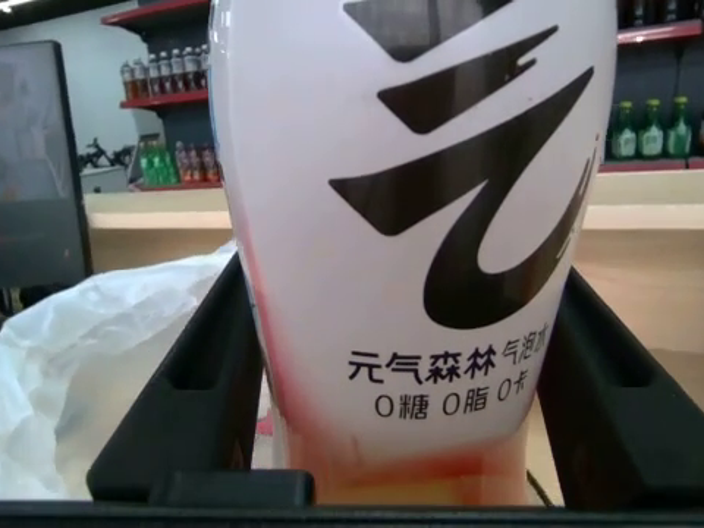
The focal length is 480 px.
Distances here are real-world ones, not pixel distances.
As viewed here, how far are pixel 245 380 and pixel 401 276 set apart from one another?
4.0 cm

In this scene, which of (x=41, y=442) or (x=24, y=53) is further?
(x=24, y=53)

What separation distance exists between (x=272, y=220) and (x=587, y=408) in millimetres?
61

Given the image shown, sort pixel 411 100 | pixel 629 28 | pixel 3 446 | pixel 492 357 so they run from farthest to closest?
pixel 629 28 → pixel 3 446 → pixel 492 357 → pixel 411 100

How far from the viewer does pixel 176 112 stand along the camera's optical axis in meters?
2.248

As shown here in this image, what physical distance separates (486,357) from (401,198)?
3.1 cm

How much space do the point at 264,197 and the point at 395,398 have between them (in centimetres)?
3.8

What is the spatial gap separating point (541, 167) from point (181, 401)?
6.5cm

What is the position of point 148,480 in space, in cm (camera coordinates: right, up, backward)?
(-2.8, -3.0, -6.5)

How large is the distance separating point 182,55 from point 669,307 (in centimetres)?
208.7

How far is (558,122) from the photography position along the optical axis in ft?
0.201

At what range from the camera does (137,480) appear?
0.213ft

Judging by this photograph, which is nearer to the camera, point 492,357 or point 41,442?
point 492,357

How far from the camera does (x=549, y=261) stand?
0.238 feet

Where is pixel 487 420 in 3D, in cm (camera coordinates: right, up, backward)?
(2.4, -2.7, -8.3)

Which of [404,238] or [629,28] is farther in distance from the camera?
[629,28]

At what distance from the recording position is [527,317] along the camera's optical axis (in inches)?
2.99

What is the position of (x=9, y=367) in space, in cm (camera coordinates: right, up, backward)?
(-25.8, -7.8, -36.0)

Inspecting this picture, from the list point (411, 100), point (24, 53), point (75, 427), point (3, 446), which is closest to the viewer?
point (411, 100)

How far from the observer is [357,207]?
0.062 meters

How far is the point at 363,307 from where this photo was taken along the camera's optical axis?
70 millimetres

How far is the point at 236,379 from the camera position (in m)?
0.084

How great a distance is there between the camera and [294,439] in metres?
0.092
